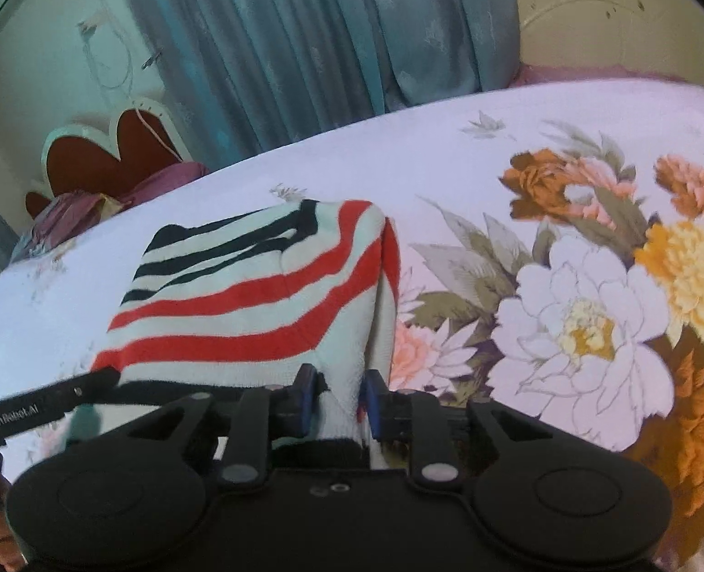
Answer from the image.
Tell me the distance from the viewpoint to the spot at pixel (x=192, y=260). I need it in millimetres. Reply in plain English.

The camera sees the spot at pixel (x=192, y=260) at a depth of 230 millimetres.

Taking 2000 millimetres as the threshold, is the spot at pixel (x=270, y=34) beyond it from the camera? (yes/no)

No

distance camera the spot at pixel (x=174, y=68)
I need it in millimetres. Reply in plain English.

From the viewpoint of this photo, the spot at pixel (x=174, y=68) is 1089 millimetres away.

